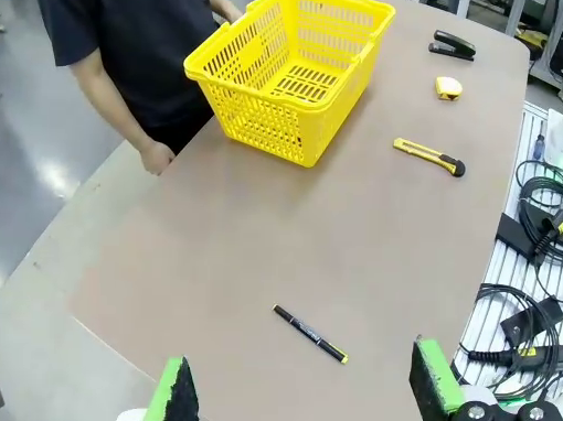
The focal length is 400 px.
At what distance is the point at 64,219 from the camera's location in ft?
5.828

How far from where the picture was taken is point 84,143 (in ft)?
6.822

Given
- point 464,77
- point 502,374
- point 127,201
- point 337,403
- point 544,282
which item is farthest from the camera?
point 127,201

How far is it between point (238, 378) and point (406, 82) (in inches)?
27.72

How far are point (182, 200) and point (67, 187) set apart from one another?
1.534 metres

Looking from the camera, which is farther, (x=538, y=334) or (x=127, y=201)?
(x=127, y=201)

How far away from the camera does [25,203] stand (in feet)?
6.142

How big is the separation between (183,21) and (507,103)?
0.746 metres

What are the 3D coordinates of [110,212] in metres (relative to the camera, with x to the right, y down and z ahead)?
(-0.807, 0.000, 1.780)

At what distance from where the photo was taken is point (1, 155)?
210.4 cm

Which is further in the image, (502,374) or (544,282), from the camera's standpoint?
(544,282)

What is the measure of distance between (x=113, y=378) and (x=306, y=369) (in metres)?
1.138

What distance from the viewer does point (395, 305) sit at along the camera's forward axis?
0.574 metres

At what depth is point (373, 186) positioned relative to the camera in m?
0.693

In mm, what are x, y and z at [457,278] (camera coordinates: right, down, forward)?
(282, 105, 591)

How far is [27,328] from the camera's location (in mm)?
1466

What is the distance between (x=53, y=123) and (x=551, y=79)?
10.227ft

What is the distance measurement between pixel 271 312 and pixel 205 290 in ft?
0.356

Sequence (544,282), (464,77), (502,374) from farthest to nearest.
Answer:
(464,77) > (544,282) > (502,374)

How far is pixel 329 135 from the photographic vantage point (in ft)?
2.321

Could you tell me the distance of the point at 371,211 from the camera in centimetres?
66.6

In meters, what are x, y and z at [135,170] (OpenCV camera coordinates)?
(-0.732, -0.209, 1.912)

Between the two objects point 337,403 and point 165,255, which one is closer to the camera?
point 337,403
